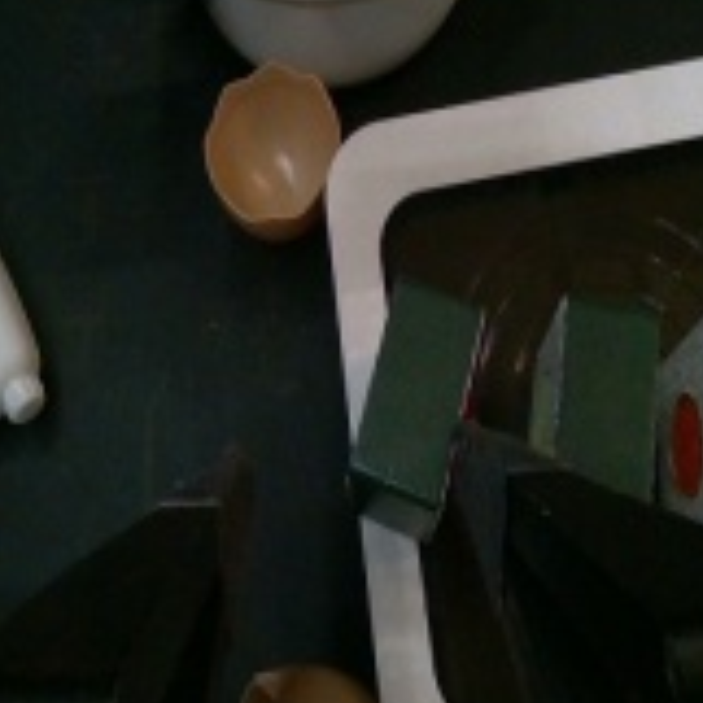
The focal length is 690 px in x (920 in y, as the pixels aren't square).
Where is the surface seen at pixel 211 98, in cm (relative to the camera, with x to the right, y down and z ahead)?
(-5.0, -6.8, 24.4)

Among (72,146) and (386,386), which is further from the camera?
(72,146)

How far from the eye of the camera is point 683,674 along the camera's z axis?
0.235ft

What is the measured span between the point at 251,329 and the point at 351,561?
6.4 cm

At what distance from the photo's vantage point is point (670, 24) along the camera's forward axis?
0.797 ft

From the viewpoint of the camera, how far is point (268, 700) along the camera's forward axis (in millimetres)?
172

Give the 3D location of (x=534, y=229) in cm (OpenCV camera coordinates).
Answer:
(5.3, -2.7, 20.0)

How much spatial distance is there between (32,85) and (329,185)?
12.7 cm

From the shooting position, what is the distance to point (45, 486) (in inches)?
8.36

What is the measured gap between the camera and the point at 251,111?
220mm

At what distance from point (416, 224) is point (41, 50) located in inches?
6.13

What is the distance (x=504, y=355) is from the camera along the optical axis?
19.1 cm

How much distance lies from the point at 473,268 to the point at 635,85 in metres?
0.07

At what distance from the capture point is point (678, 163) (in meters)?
0.20

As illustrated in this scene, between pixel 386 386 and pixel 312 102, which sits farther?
pixel 312 102

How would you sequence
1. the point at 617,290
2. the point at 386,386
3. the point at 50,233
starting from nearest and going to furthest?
1. the point at 386,386
2. the point at 617,290
3. the point at 50,233

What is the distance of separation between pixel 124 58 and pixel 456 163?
0.427ft

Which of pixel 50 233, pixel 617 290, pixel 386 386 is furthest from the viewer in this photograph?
pixel 50 233

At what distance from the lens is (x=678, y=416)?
0.521ft

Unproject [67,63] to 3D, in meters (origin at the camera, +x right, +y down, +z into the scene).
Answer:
(-0.105, -0.080, 0.251)

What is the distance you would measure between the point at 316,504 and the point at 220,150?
3.45 inches

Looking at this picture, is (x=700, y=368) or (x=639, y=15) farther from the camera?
(x=639, y=15)

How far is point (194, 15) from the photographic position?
9.98 inches
